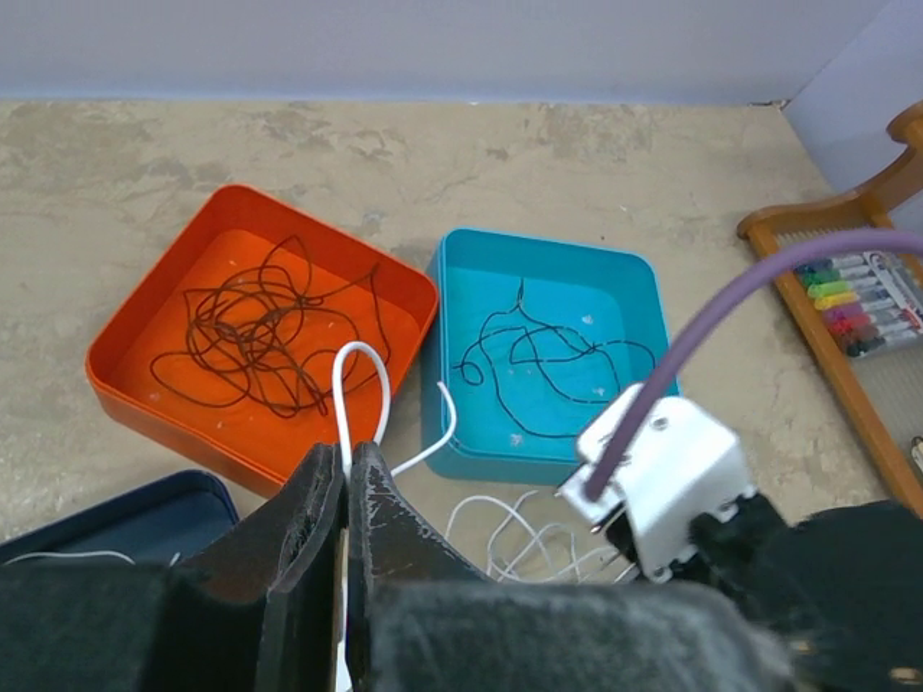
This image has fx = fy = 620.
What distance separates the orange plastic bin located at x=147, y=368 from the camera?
0.436 metres.
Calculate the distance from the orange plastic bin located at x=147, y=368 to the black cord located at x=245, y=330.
0.075 metres.
